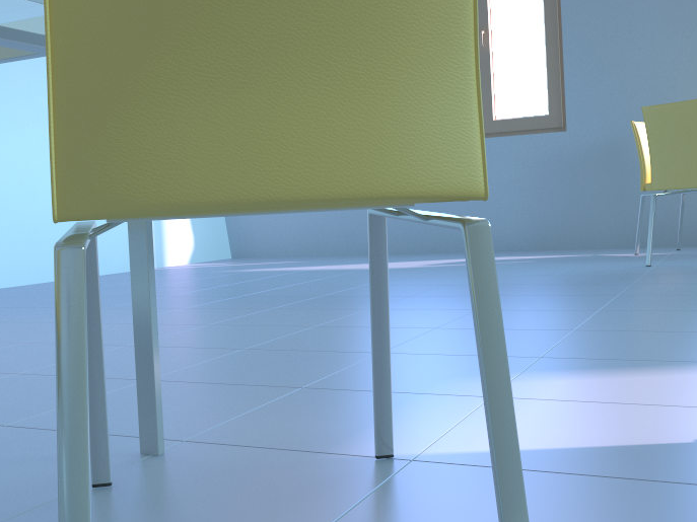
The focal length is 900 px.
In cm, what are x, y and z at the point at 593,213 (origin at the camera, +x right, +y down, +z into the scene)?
(145, -29, 542)

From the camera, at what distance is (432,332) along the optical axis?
2.30m

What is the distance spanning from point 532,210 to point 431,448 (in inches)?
176

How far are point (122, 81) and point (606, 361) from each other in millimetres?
1353

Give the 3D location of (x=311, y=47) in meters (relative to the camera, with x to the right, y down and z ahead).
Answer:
(-0.03, -0.17, 0.71)

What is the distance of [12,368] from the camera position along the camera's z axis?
203 cm

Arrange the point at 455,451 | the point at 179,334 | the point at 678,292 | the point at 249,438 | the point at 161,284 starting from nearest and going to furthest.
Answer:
the point at 455,451, the point at 249,438, the point at 179,334, the point at 678,292, the point at 161,284

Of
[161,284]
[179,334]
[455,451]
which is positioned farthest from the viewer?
[161,284]

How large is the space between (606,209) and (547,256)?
2.19 feet

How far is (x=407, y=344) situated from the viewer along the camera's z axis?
2135 mm

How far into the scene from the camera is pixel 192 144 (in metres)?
0.70

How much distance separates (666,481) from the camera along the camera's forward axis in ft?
3.45

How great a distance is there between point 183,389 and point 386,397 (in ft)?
2.11

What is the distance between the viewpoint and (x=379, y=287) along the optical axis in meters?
1.15

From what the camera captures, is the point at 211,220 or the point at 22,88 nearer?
the point at 22,88

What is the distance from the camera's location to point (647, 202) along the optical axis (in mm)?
5285

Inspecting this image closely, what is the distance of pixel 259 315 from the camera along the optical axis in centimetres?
284

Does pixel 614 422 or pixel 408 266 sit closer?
pixel 614 422

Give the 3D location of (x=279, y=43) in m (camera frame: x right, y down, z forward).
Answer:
(-0.05, -0.17, 0.71)

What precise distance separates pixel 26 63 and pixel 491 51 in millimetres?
2796

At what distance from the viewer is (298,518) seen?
0.97m

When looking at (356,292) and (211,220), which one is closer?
(356,292)

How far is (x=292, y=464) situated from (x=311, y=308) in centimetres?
180
